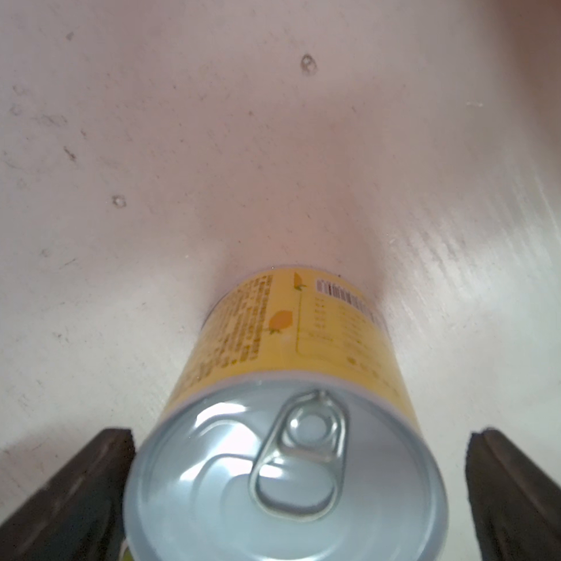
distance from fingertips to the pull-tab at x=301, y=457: 6 mm
